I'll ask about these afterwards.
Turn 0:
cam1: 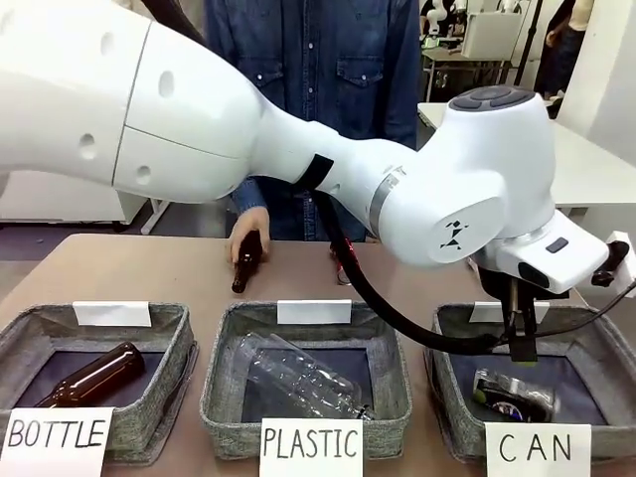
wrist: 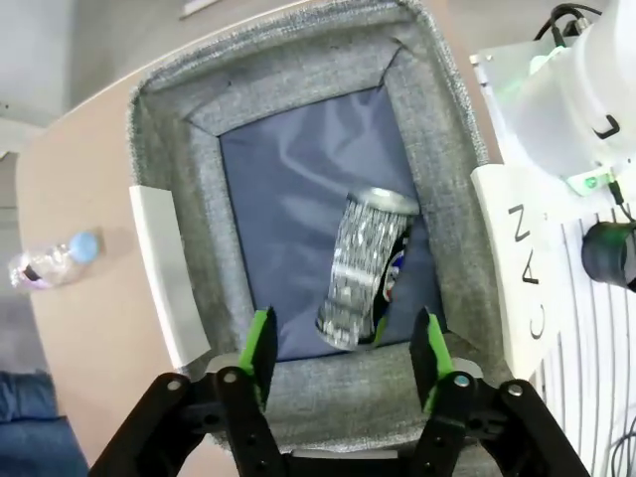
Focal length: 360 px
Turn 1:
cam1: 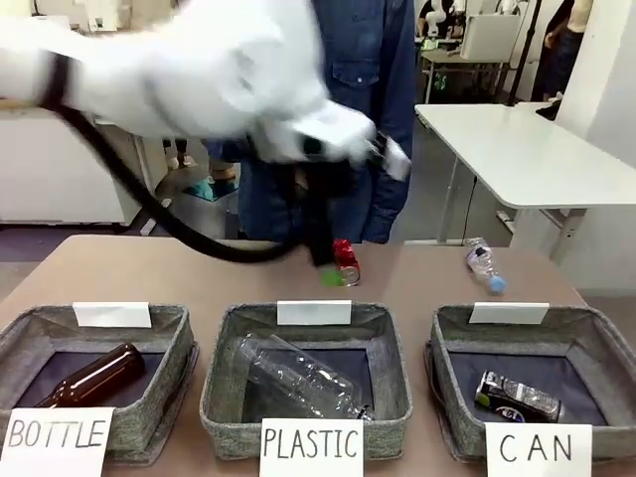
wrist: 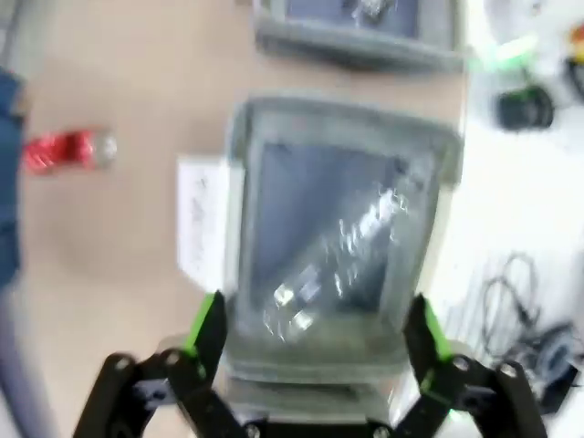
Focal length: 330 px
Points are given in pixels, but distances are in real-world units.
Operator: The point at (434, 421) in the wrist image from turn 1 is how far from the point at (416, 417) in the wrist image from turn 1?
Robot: 0.5cm
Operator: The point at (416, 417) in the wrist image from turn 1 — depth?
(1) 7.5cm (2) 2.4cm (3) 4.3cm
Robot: 1
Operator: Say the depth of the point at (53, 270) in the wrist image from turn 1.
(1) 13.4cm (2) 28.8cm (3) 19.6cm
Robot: 2
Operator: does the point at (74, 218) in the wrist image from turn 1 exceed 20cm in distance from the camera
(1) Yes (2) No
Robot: 1
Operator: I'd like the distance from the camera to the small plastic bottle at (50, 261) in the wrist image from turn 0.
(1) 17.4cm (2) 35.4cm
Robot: 2
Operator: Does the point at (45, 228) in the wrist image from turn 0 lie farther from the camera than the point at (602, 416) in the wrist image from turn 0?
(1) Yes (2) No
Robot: 1
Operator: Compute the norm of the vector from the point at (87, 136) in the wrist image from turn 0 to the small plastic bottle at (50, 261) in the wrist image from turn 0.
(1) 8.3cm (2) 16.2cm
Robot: 2
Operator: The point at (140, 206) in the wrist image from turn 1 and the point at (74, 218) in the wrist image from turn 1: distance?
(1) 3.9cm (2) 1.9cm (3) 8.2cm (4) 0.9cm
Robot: 3
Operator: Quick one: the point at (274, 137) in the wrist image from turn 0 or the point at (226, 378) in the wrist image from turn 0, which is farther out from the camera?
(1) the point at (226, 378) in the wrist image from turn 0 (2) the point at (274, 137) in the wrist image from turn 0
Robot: 2
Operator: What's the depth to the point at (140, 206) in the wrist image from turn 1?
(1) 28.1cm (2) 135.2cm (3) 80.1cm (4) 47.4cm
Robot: 1
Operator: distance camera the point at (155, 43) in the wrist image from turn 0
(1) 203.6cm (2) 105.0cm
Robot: 2
